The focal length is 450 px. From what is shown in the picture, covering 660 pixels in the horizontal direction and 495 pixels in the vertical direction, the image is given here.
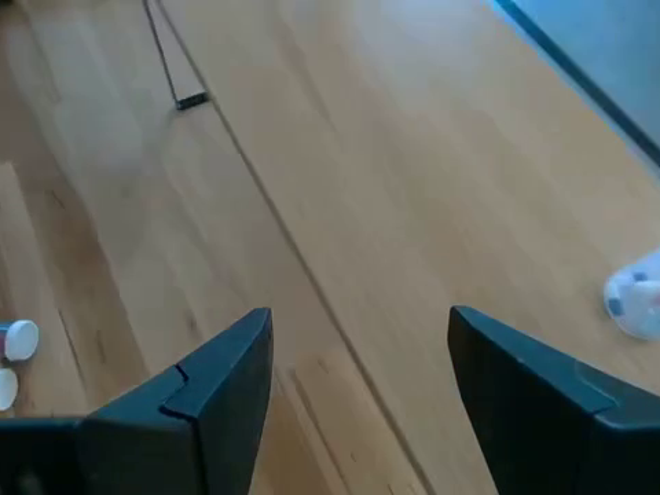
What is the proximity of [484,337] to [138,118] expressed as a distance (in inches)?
16.01

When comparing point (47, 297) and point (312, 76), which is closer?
point (312, 76)

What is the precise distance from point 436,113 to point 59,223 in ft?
1.00

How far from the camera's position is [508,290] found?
0.21 metres

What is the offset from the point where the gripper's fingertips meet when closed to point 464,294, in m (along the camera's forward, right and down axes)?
(0.095, 0.052, 0.003)

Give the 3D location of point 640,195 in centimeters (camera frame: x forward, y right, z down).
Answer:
(23.9, 16.7, -2.8)

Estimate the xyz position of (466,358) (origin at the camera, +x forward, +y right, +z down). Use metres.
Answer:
(0.096, 0.029, 0.024)

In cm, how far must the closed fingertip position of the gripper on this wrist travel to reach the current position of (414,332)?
9.2

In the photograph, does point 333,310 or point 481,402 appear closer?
point 481,402

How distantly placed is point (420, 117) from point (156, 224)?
0.763 feet

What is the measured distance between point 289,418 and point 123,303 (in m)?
0.15

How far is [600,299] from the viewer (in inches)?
8.29

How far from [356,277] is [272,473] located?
0.568 feet

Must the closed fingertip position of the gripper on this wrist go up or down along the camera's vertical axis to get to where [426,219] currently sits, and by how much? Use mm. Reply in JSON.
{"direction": "up", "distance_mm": 32}

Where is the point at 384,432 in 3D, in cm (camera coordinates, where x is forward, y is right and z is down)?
(31.4, 3.8, 13.1)

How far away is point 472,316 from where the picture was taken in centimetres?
9.9

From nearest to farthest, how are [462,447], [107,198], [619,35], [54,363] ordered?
1. [462,447]
2. [54,363]
3. [107,198]
4. [619,35]

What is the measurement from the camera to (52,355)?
314 millimetres

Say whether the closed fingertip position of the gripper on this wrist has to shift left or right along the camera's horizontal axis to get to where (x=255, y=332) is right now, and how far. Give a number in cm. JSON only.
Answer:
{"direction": "left", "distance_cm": 2.4}

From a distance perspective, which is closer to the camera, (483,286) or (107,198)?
(483,286)

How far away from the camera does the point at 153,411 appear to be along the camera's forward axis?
0.192 feet

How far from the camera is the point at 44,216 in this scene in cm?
35.9

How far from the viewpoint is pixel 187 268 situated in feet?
1.15

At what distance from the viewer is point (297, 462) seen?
0.30 m

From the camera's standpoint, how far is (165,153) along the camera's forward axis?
396 mm

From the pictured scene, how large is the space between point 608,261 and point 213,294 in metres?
0.26

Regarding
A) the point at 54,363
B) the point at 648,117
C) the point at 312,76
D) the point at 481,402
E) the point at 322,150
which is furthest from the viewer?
the point at 648,117
